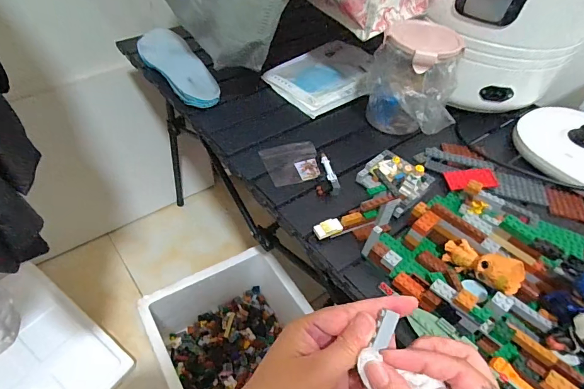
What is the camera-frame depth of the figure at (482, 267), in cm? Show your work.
Edge pixels: (444, 244), (523, 282)
Physical size across the view ≈ 9.5 cm
Size in the image = √((523 - 444)² + (282 - 244)²) = 88 px
Focal length ≈ 370 px
Distance from the camera = focal length · physical size / size in the image = 370 · 9.5 / 88 = 39.9 cm
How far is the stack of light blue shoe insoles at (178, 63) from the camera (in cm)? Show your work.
Edge pixels: (145, 33), (216, 104)
Physical size across the view ≈ 18.7 cm
Size in the image = √((216 - 145)² + (104 - 33)²) = 100 px
Distance from the camera = focal length · physical size / size in the image = 370 · 18.7 / 100 = 69.2 cm
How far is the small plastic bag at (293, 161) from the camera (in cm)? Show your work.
Edge pixels: (264, 166), (317, 154)
Physical size across the view ≈ 8.1 cm
Size in the image = √((317 - 264)² + (166 - 154)²) = 54 px
Distance from the camera = focal length · physical size / size in the image = 370 · 8.1 / 54 = 55.5 cm
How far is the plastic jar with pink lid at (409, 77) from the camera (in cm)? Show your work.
Edge pixels: (411, 19), (411, 134)
Physical size across the view ≈ 17.4 cm
Size in the image = 134 - 19 = 115 px
Distance from the camera = focal length · physical size / size in the image = 370 · 17.4 / 115 = 56.0 cm
